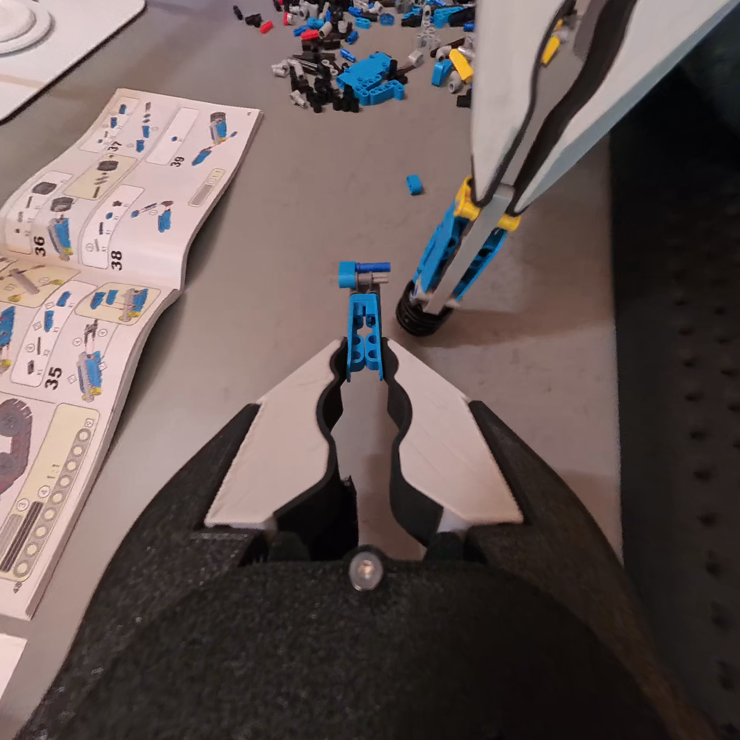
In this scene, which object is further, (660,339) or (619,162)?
(619,162)

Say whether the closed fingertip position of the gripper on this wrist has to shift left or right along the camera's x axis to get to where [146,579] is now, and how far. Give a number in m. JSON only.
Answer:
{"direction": "left", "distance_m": 0.039}

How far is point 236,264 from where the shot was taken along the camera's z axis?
0.219m

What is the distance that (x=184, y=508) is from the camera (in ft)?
0.212

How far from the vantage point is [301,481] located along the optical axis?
7.1 cm

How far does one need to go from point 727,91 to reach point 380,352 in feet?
1.093

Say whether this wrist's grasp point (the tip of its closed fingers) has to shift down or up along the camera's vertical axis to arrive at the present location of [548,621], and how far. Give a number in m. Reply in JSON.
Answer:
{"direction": "down", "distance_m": 0.052}

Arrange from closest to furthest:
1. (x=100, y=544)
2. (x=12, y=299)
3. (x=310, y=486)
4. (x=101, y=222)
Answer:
(x=310, y=486), (x=100, y=544), (x=12, y=299), (x=101, y=222)

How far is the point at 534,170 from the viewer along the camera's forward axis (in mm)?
99

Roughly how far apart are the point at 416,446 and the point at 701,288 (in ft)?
0.814

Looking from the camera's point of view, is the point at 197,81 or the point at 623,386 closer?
the point at 623,386

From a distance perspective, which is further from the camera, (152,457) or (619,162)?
(619,162)

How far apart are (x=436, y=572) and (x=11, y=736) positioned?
8.84 inches

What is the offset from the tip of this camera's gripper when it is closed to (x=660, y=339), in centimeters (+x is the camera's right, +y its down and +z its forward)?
(17.9, -0.5, 3.9)

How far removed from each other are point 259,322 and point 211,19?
1.147ft

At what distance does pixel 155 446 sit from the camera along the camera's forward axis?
17.6cm

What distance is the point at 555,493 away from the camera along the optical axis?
6.8 cm

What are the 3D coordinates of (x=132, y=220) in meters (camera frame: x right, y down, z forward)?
(-0.161, -0.101, 0.211)

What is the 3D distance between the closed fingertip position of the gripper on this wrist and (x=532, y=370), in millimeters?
117

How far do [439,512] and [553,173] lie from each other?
0.109 metres

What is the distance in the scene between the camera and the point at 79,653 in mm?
45

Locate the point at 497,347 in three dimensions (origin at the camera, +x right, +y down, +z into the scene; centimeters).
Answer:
(8.5, -1.5, 20.6)

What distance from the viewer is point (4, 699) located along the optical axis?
0.453 feet

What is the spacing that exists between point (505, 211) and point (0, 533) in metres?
0.279

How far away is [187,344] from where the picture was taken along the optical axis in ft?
0.649

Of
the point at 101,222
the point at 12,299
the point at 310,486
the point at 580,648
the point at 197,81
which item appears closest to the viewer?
the point at 580,648

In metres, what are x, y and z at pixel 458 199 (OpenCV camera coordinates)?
(0.034, -0.066, 0.119)
